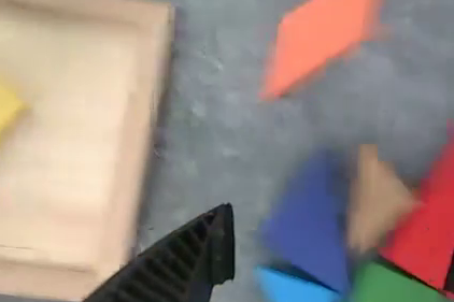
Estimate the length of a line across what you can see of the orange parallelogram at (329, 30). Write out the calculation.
True size: about 2.6 cm
Opposite edges: (309, 0), (345, 52)
Size in pixels = sqrt((345 - 309)^2 + (52 - 0)^2) = 63 px
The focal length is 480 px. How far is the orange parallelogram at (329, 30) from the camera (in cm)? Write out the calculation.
Distance from the camera = focal length * true size / size in pixels = 480 * 2.6 / 63 = 19.8 cm
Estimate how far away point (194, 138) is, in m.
0.198
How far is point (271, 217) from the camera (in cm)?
19.9
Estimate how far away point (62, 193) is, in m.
0.189
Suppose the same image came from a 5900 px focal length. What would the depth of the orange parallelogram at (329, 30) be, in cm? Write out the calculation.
Distance from the camera = focal length * true size / size in pixels = 5900 * 2.6 / 63 = 243.5 cm
